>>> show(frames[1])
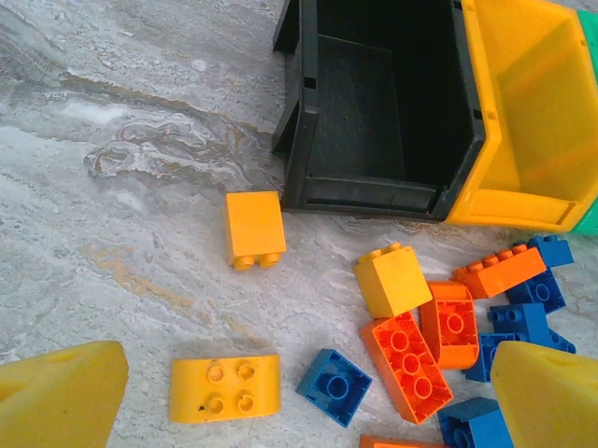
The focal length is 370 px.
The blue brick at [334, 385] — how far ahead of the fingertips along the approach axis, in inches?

3.5

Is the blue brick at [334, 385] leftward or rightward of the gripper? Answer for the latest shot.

right

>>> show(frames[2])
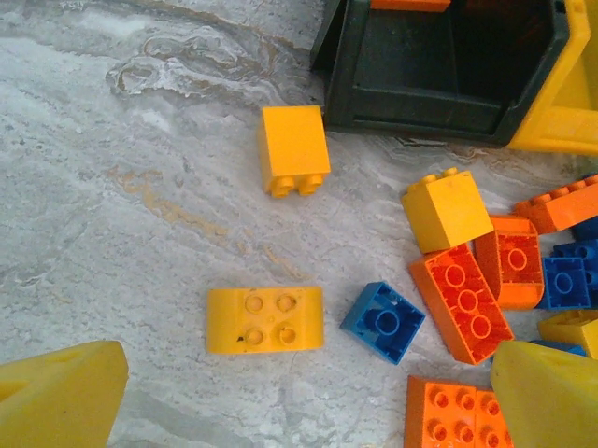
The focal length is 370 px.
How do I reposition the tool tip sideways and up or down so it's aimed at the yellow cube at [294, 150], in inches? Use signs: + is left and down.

[+0.3, -1.0]

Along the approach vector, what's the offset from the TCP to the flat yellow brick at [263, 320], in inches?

3.0

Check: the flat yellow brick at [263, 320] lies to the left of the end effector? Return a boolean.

true

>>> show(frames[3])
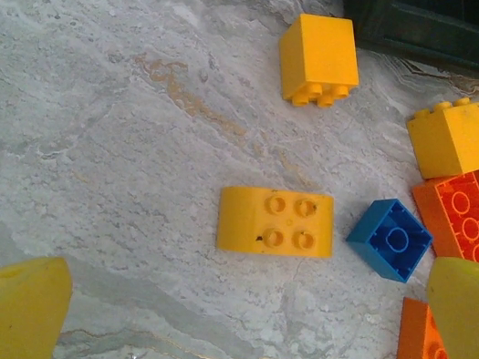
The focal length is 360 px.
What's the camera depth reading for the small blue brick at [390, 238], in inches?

7.8

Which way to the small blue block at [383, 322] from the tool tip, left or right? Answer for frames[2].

right

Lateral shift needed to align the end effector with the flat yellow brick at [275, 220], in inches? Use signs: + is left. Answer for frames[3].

-0.5

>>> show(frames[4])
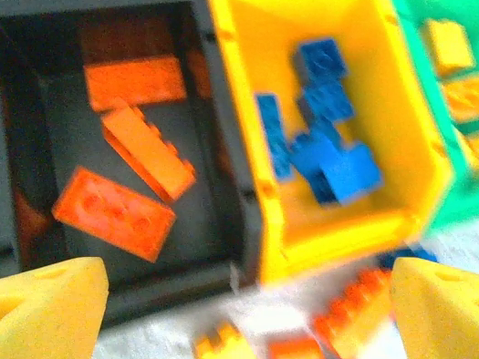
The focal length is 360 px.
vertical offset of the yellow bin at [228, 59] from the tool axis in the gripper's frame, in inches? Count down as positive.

-1.1

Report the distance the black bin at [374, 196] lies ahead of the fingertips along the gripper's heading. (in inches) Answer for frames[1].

6.1

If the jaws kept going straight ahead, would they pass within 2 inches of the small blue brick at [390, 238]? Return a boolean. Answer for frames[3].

false

